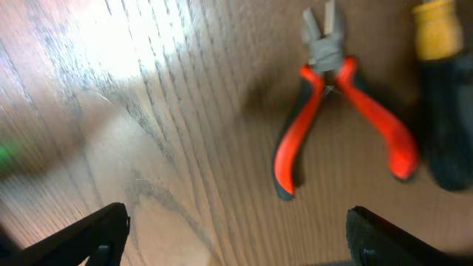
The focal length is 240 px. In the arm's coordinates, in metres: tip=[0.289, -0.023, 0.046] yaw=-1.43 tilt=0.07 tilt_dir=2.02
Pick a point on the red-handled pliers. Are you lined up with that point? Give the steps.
Red-handled pliers: pixel (329, 60)
Going straight down, the gripper lands at: (244, 143)
Gap right in the image ≈ 0.039 m
Gap up in the image ≈ 0.053 m
Image right, in the arm's axes = (cos(yaw), sin(yaw)) = (cos(-1.43), sin(-1.43)) = (0.140, -0.990)
Image up, in the arm's axes = (-sin(yaw), cos(yaw)) = (0.990, 0.140)
Move = gap right × image right + gap up × image up = 0.039 × (0.140, -0.990) + 0.053 × (0.990, 0.140) = (0.058, -0.031) m
Target = tip + move = (0.289, -0.023) + (0.058, -0.031) = (0.347, -0.054) m
Distance to move = √(0.058² + (-0.031)²) = 0.066 m
Lined up (within 0.02 m)? 0.066 ≥ 0.02, so no
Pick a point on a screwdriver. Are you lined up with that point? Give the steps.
Screwdriver: pixel (446, 140)
Going straight down, the gripper lands at: (244, 143)
Gap right in the image ≈ 0.099 m
Gap up in the image ≈ 0.019 m
Image right, in the arm's axes = (cos(yaw), sin(yaw)) = (cos(-1.43), sin(-1.43)) = (0.140, -0.990)
Image up, in the arm's axes = (-sin(yaw), cos(yaw)) = (0.990, 0.140)
Move = gap right × image right + gap up × image up = 0.099 × (0.140, -0.990) + 0.019 × (0.990, 0.140) = (0.033, -0.095) m
Target = tip + move = (0.289, -0.023) + (0.033, -0.095) = (0.322, -0.118) m
Distance to move = √(0.033² + (-0.095)²) = 0.101 m
Lined up (within 0.02 m)? 0.101 ≥ 0.02, so no
